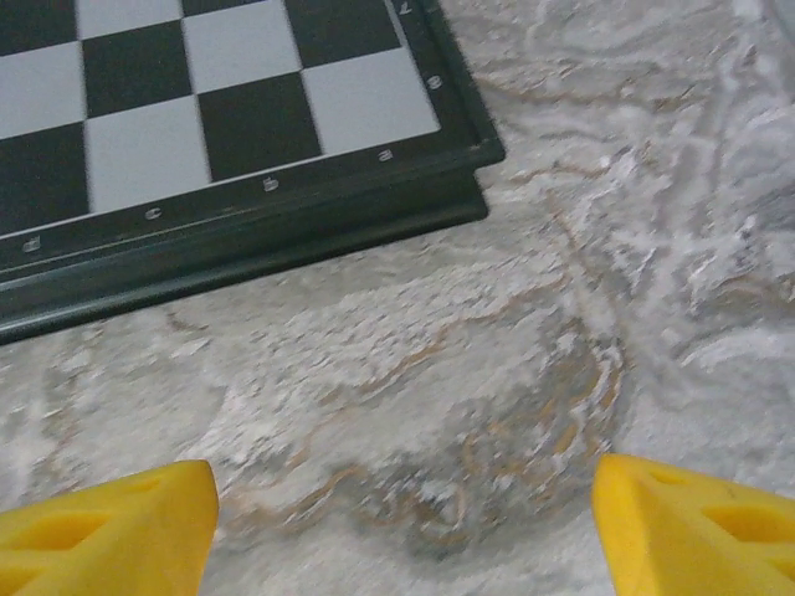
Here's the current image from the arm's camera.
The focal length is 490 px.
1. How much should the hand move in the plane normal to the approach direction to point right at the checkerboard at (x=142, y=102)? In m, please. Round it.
left 0.09 / up 0.06
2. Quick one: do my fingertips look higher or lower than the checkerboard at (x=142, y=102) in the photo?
lower
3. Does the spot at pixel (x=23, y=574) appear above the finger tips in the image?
no
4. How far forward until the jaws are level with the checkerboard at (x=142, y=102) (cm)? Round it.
12
